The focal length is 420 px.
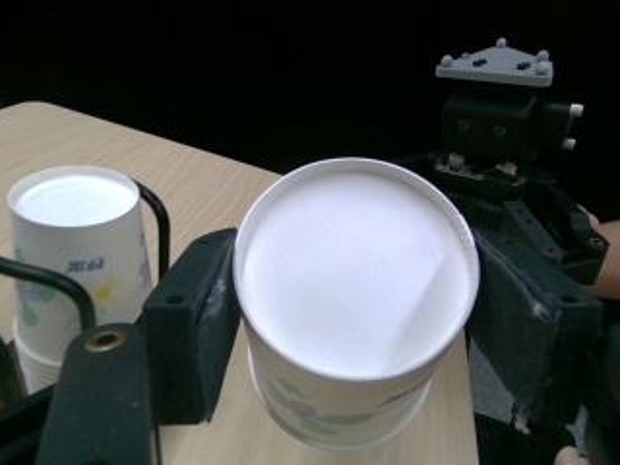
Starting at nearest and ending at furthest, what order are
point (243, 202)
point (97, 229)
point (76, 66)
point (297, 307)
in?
1. point (297, 307)
2. point (97, 229)
3. point (243, 202)
4. point (76, 66)

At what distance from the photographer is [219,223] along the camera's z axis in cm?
44.3

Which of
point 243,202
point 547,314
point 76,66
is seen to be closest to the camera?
point 547,314

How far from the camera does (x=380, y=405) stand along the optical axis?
0.089 metres

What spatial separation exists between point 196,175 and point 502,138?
15.28 inches

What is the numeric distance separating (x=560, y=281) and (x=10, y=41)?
59.44 inches

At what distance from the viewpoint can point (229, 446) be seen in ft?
0.835

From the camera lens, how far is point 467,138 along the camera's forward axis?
0.719ft

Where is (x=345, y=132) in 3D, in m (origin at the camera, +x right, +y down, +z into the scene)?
(0.087, -0.239, 1.006)

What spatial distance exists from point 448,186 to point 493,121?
4.1cm

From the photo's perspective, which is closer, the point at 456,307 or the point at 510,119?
the point at 456,307

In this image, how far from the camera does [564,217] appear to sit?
19.2 cm

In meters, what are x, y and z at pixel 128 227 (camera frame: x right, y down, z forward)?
(-0.083, -0.002, 0.192)

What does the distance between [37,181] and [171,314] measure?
17.0 cm

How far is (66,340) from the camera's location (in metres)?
0.197

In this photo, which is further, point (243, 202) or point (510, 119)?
point (243, 202)

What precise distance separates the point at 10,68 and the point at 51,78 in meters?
0.144

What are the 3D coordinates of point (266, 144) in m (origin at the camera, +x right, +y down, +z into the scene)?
(-0.111, -0.226, 1.076)

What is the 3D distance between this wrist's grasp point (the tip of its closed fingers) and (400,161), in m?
0.155

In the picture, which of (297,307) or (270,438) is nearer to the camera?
(297,307)

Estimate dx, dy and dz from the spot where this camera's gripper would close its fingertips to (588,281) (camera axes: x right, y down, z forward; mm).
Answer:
(111, 15, 69)

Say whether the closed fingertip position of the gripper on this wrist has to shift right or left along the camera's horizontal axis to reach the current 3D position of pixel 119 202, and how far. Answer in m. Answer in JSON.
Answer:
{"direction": "left", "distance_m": 0.098}

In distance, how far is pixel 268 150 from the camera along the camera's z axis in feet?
3.546

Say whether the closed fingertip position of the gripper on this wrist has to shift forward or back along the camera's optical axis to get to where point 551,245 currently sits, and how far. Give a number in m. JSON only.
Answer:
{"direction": "forward", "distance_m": 0.065}

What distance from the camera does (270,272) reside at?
0.285 ft

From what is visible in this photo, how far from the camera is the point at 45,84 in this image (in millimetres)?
1199
